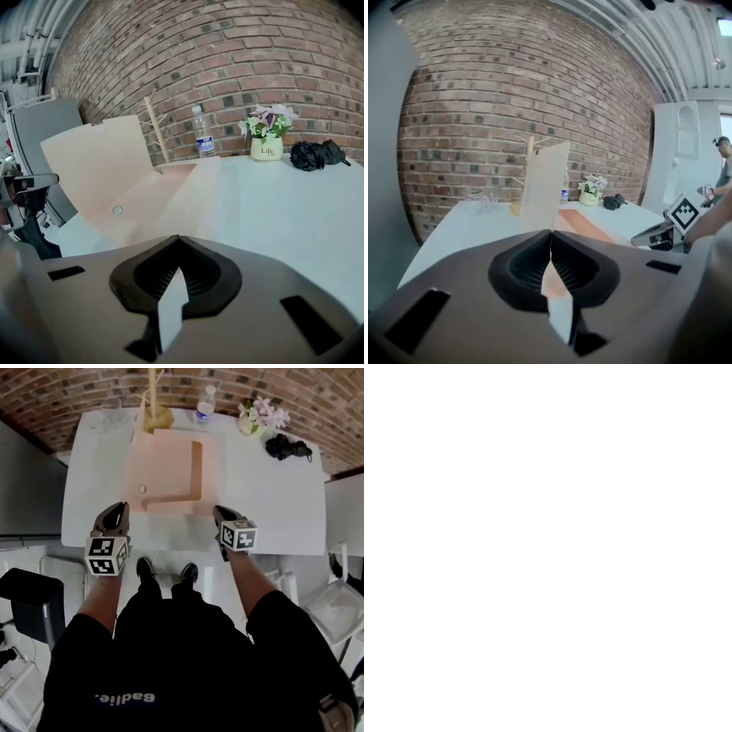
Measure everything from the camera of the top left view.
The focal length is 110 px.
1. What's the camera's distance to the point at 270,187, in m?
~0.221 meters
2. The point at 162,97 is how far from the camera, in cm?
~42.1 centimeters
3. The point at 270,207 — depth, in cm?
~17.6 centimeters
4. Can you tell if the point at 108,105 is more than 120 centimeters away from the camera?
No
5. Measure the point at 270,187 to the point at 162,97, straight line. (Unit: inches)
~21.5 inches
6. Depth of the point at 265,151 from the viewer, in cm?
~30.8 centimeters
